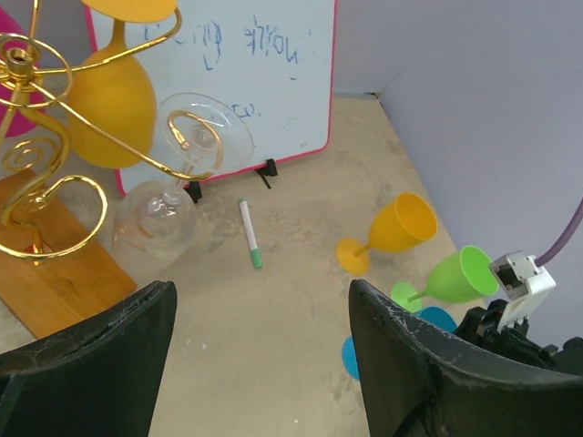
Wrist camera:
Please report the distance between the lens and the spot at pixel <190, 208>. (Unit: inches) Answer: approximately 14 in
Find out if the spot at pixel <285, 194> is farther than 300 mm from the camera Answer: yes
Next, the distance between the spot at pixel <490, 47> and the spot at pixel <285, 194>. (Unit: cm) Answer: approximately 54 cm
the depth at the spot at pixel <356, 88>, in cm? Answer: approximately 100 cm
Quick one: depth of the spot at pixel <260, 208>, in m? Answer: approximately 0.68 m
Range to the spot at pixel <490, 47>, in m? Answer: approximately 0.82 m
